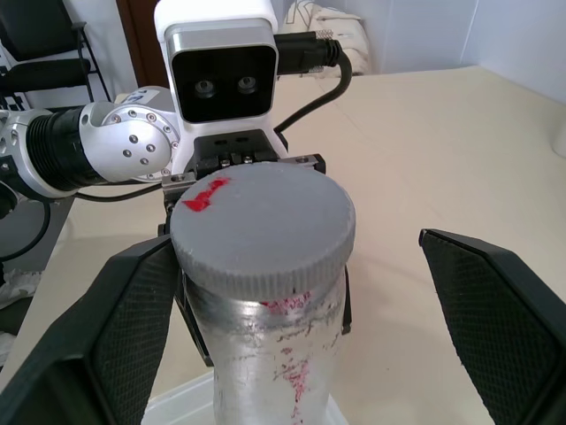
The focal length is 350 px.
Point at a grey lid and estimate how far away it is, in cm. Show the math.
Location: (262, 232)
Edge pixels: (171, 231), (354, 231)
Size in the image = 354 - 171 = 183 px
True size ≈ 4.6 cm
Depth = focal length × true size / size in the image = 350 × 4.6 / 183 = 8.8 cm
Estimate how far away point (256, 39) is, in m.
0.130
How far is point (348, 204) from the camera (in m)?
0.092
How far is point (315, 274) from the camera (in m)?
0.078
